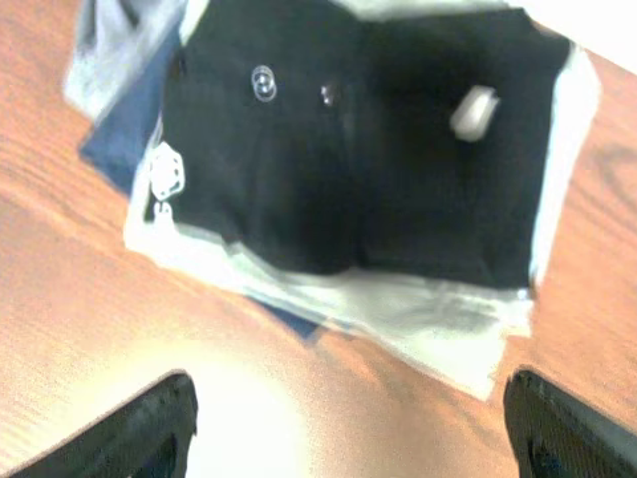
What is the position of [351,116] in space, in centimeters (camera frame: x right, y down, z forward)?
(1.8, -6.8, 23.7)

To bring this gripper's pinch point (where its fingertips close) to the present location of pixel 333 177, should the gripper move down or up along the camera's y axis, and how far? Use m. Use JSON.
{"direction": "up", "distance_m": 0.068}

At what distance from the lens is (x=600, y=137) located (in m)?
0.359

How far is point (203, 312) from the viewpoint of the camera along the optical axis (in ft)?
1.031

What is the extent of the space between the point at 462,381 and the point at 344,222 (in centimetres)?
16.1

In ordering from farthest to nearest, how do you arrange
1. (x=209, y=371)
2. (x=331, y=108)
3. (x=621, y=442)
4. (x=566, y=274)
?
(x=566, y=274) > (x=209, y=371) > (x=331, y=108) > (x=621, y=442)

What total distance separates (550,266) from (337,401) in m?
0.199

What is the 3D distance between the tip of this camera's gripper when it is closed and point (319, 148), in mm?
167

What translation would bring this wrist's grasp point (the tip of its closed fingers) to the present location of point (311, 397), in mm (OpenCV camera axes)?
(-11, 79, 212)

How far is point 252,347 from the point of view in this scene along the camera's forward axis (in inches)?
12.25

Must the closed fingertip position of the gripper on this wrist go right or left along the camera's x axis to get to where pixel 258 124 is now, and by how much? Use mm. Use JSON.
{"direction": "left", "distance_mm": 39}

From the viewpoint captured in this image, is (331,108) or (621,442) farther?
(331,108)

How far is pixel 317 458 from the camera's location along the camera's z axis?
299 millimetres

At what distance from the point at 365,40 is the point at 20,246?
0.273 metres

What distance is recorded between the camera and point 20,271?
314 mm

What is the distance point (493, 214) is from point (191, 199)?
6.89 inches

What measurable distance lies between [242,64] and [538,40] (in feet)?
0.555

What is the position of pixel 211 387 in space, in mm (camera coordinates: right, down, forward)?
(-73, 103, 305)

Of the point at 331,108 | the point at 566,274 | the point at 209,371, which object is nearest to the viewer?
the point at 331,108

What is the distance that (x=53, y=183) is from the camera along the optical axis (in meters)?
0.327

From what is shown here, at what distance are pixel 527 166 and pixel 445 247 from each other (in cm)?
7.1

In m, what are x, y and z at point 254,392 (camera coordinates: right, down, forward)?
(-0.044, 0.107, 0.305)

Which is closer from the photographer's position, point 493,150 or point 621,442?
point 621,442

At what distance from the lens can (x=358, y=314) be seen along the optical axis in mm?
276

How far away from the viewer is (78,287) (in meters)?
0.314

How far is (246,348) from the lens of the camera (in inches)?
12.24

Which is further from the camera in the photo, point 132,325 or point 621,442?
point 132,325
